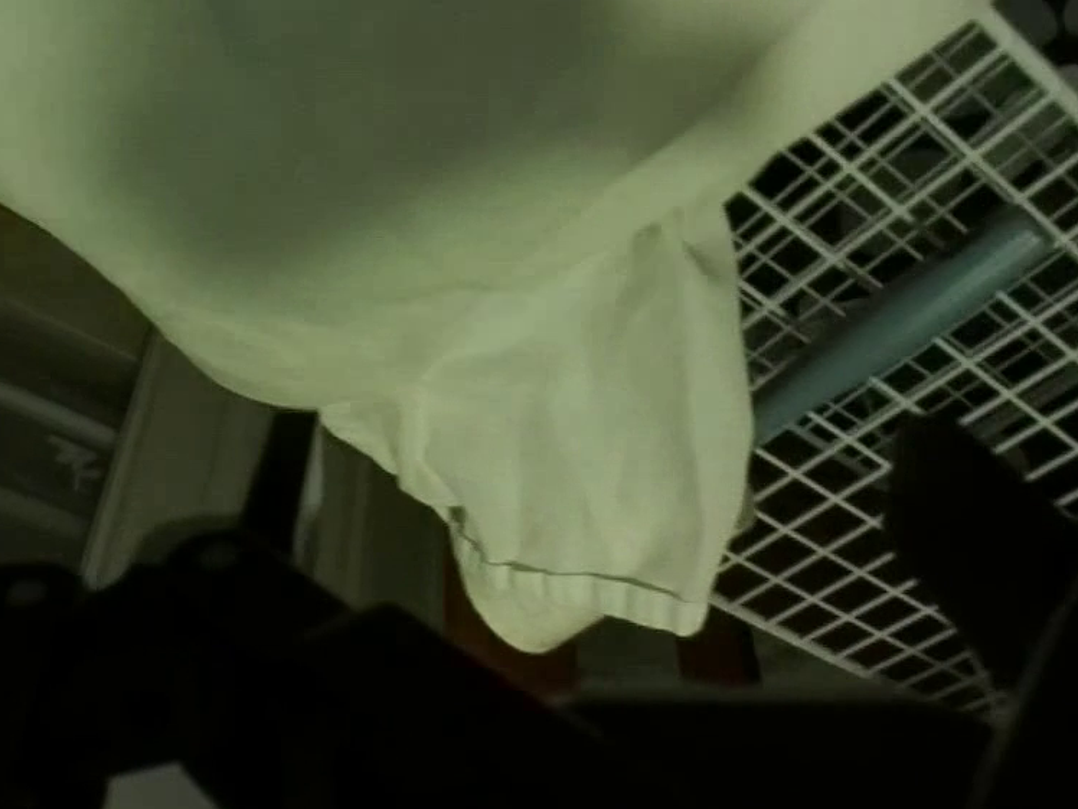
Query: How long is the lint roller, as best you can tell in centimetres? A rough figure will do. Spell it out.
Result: eleven centimetres
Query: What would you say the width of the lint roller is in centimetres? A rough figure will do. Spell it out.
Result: two centimetres
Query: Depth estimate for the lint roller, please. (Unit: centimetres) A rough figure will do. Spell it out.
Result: thirty-four centimetres
